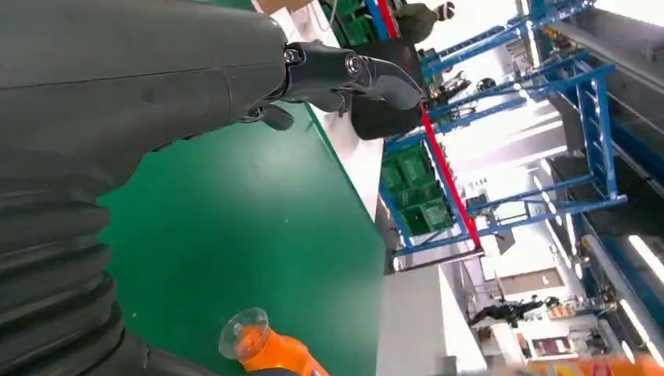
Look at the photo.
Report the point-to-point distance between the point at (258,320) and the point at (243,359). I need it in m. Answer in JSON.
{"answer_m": 0.044}
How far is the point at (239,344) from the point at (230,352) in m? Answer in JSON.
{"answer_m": 0.013}
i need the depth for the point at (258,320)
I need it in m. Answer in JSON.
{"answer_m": 0.395}
